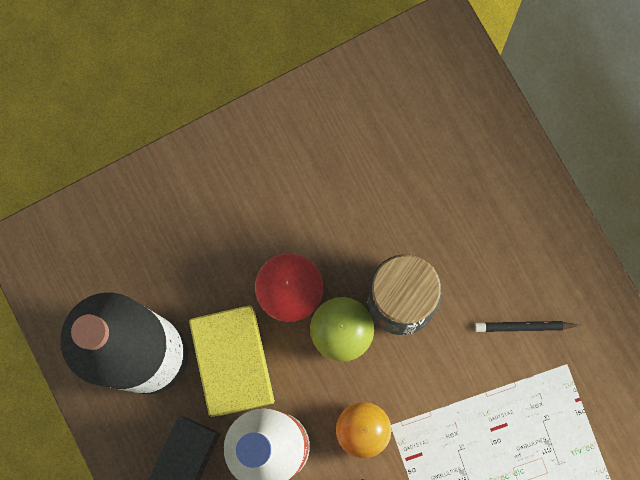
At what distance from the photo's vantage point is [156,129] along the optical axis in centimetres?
200.9

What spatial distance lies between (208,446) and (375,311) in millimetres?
233

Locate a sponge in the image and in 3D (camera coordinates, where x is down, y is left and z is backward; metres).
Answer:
(231,361), at (0.134, 0.097, -1.283)

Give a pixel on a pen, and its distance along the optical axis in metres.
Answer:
(523, 326), 1.308 metres

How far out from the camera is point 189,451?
4.113ft

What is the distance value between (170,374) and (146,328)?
0.558 feet

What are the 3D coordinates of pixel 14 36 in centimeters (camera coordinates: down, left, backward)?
(-35.6, 53.5, -204.3)

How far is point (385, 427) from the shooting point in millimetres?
1258

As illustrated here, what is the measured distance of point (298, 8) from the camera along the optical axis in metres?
2.037

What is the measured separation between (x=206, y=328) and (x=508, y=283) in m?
0.345

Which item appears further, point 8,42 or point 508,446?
point 8,42

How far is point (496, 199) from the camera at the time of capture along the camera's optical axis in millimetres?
1343

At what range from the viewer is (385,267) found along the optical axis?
1208 millimetres

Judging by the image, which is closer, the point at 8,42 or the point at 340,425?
the point at 340,425

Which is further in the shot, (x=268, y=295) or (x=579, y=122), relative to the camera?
(x=579, y=122)

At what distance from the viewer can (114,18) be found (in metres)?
2.044

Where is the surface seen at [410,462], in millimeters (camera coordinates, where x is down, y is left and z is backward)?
(247, -101, -1297)

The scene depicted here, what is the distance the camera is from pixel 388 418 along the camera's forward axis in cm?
127.4

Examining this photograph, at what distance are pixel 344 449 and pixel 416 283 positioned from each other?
0.676 feet
